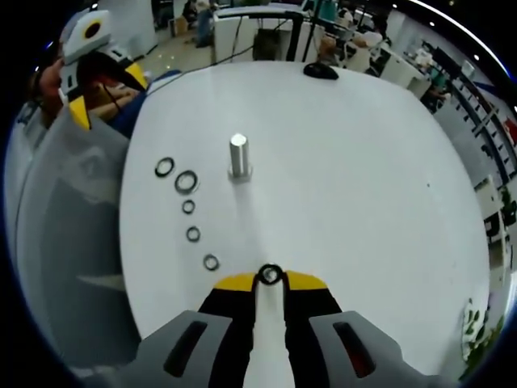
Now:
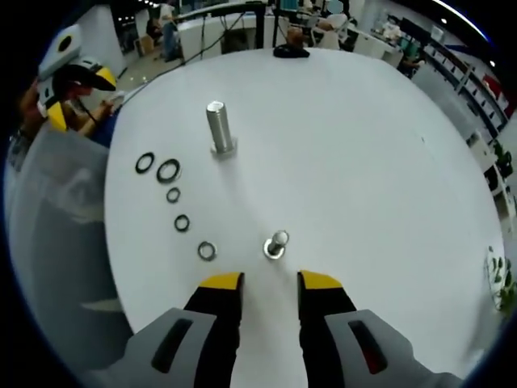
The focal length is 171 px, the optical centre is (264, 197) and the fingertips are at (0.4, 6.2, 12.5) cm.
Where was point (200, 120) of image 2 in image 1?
[222, 139]
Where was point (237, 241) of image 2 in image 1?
[240, 259]
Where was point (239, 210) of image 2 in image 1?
[246, 233]
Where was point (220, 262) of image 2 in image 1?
[222, 273]
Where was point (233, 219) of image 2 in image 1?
[239, 240]
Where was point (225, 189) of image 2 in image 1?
[237, 211]
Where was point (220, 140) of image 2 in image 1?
[238, 167]
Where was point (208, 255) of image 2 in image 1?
[212, 266]
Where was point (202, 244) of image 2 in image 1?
[208, 256]
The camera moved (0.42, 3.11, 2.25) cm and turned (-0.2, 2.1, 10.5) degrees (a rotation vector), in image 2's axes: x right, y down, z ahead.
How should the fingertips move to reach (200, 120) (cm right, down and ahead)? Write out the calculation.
Match in image 1: (222, 139)
Lens distortion: too large to triangulate
Depth ~ 22.4 cm
Right of the camera ~ -9.5 cm
Down from the camera ~ -11.5 cm
Offset = (right, down, depth) - fingertips = (-9.5, -11.5, 22.4) - (0.4, 6.2, 12.5) = (-9.9, -17.7, 9.9) cm
Would the fingertips close on that exact spot? no
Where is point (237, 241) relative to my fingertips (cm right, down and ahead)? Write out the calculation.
Match in image 1: (240, 259)
Lens distortion: too large to triangulate
Depth ~ 15.4 cm
Right of the camera ~ -2.5 cm
Down from the camera ~ 4.1 cm
Offset = (right, down, depth) - fingertips = (-2.5, 4.1, 15.4) - (0.4, 6.2, 12.5) = (-2.9, -2.1, 2.9) cm
Would the fingertips close on that exact spot? no
